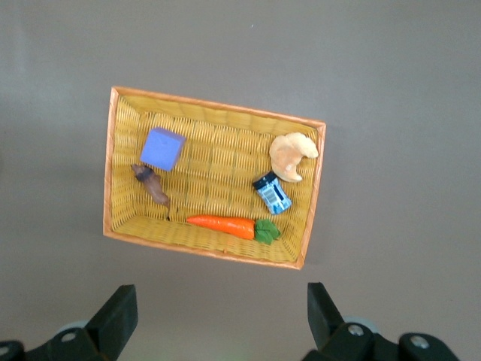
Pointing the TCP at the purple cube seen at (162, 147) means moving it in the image up.
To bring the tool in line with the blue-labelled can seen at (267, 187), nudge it right.
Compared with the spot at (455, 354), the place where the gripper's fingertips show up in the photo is higher.
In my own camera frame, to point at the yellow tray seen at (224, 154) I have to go up.
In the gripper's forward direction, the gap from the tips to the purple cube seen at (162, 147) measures 36.9 centimetres.
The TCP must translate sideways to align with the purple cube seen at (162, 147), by 12.8 centimetres to the left.
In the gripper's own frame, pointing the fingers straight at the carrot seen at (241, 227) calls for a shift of 1.3 centimetres to the right and 7.6 centimetres down.
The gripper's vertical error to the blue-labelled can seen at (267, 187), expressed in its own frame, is 0.4 centimetres up.
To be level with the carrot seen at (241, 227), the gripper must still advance 39.7 centimetres.
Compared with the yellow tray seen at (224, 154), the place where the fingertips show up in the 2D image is lower.
